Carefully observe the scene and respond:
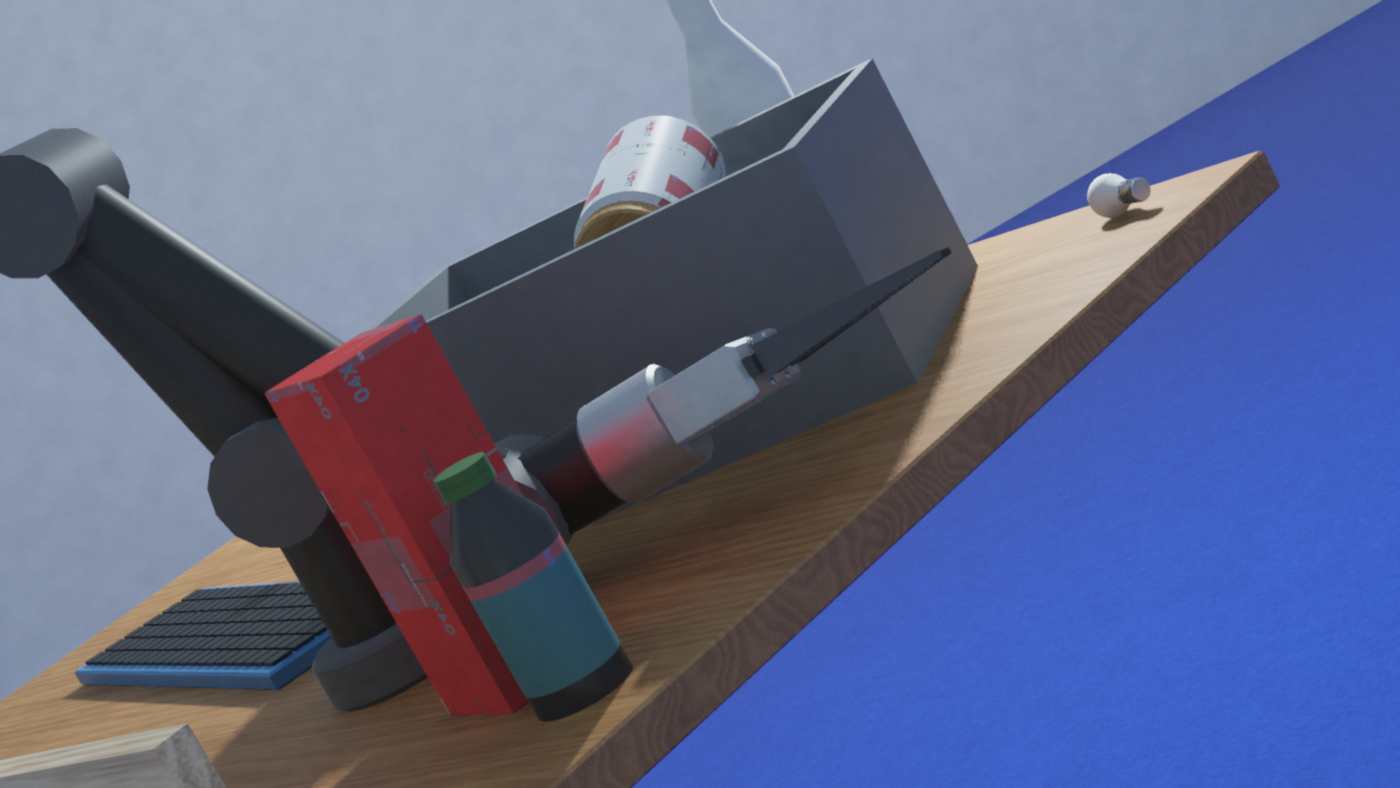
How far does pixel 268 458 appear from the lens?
1.500m

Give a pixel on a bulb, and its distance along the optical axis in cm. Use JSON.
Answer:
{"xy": [1116, 194], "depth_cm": 173.6}

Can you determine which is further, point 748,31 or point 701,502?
point 748,31

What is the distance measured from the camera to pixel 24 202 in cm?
147.7

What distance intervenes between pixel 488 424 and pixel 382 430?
13.67 inches

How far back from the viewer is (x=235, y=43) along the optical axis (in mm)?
5043

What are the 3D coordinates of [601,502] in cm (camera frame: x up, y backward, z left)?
(-6.4, -150.2, 5.9)

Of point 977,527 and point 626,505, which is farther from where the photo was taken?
point 977,527

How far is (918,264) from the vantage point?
1.428 meters

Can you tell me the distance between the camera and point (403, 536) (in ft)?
4.433

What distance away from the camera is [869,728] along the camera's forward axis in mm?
3051

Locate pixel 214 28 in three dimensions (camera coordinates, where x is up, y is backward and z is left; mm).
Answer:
(728, -5030, 967)

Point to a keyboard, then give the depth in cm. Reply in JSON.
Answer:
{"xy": [218, 642], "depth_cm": 185.8}

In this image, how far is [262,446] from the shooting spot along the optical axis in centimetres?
149.9

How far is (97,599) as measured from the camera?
198.99 inches

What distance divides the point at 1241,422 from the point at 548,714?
7.407 ft

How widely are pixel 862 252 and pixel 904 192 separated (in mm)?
150

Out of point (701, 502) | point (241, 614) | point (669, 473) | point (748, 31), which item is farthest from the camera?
point (748, 31)

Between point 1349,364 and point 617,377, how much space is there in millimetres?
1999
